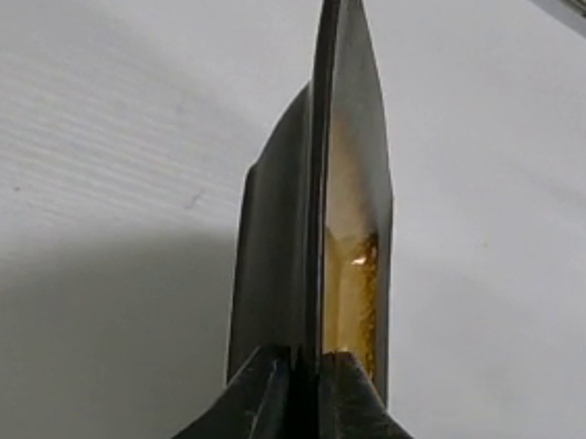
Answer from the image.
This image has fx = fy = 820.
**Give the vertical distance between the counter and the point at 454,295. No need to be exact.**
About 0 millimeters.

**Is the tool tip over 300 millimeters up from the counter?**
Nope.

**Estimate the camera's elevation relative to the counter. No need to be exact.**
About 283 millimeters.

